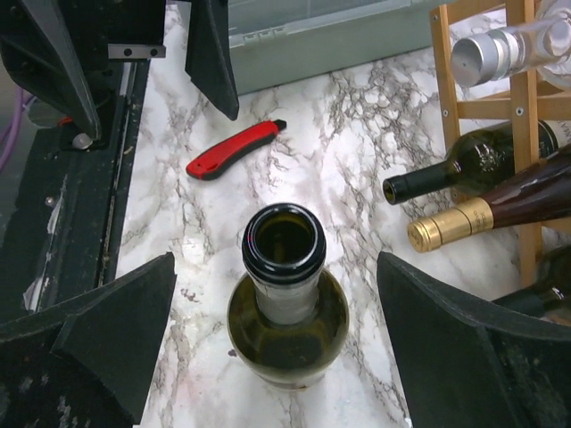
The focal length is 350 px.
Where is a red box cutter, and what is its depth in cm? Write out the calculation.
Location: (220, 156)
Endpoints: (230, 137), (242, 156)
Apparent size = √((242 − 230)² + (156 − 137)²) = 22 px
Real size ≈ 3.1 cm
Depth = focal length × real size ÷ apparent size = 350 × 3.1 ÷ 22 = 49.3 cm
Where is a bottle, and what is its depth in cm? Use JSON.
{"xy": [288, 309], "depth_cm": 14.6}
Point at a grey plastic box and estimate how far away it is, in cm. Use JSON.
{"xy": [284, 40], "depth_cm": 47.1}
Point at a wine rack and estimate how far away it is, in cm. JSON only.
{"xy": [532, 100], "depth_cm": 30.3}
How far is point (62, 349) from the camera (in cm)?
7.6
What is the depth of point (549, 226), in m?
0.322
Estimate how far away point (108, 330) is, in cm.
9.4
